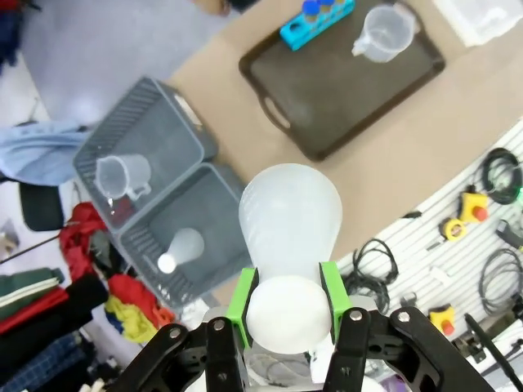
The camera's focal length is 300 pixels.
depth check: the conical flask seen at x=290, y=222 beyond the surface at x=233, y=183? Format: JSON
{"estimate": false}

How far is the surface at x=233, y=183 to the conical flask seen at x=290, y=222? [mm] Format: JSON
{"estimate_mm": 447}

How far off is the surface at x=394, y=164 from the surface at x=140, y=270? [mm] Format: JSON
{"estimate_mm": 635}

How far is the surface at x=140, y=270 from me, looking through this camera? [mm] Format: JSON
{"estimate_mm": 649}

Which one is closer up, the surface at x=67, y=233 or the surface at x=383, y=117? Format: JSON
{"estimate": "surface at x=383, y=117"}

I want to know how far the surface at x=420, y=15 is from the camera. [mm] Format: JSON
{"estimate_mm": 523}

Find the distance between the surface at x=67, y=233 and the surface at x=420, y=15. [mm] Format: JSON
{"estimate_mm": 2058}

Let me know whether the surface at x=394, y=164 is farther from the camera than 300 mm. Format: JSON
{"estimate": true}

